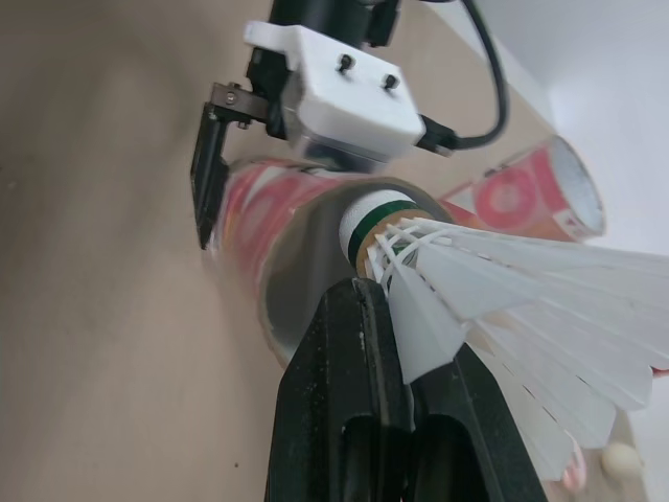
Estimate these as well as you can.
[INFO] closer to camera (the spot at (335, 92) vs the spot at (43, 367)): The spot at (335, 92)
[INFO] sensor-to-spot at (76, 253) distance: 7.8 inches
[INFO] direct distance the spot at (533, 191)–the spot at (387, 244): 7.7 inches
[INFO] the spot at (533, 191) z distance from camera: 9.9 inches
[INFO] the spot at (352, 374) distance from viewpoint: 2.4 inches
